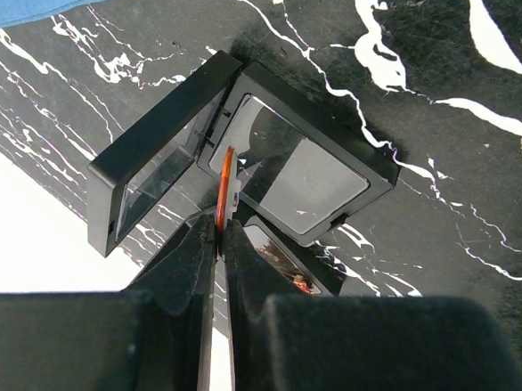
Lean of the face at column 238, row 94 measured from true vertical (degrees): 85
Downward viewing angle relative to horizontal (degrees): 34
